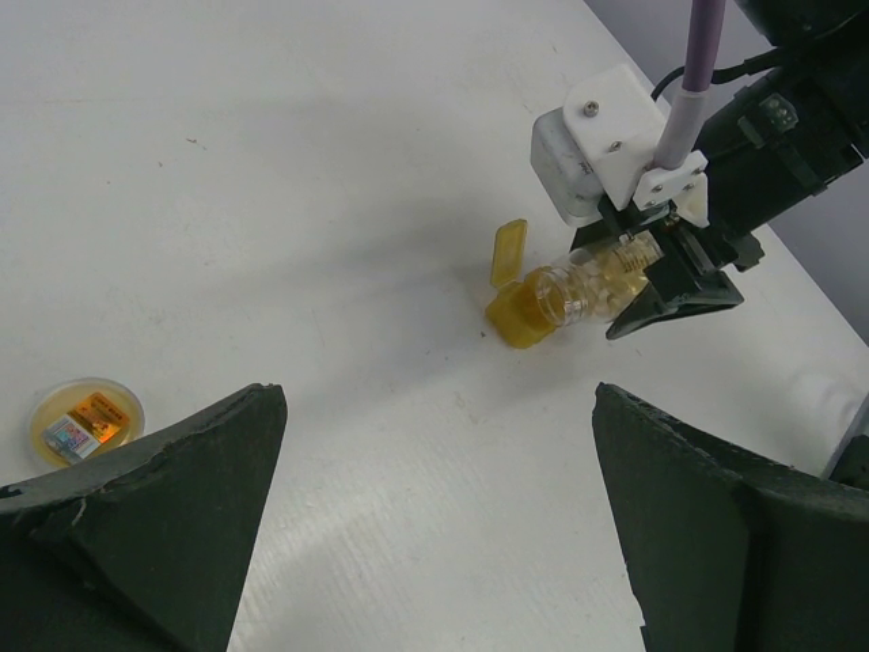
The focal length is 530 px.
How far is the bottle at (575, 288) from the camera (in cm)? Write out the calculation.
Real span ≈ 4.1 cm
Edges: (565, 257), (585, 319)
Apparent span = √((585 − 565)² + (319 − 257)²) = 65 px
Distance from the camera = focal length × real span / apparent span = 530 × 4.1 / 65 = 33.4 cm
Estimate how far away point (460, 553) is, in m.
0.265
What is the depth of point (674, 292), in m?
0.232
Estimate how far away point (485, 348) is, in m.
0.338
